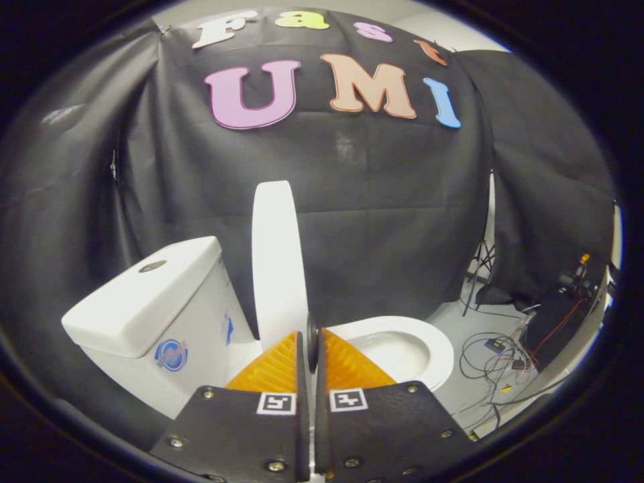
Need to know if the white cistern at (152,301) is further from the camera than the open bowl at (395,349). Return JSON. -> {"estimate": false}
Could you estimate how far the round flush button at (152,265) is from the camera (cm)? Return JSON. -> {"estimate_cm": 24.3}
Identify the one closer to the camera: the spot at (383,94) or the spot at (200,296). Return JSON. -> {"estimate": "spot at (200,296)"}
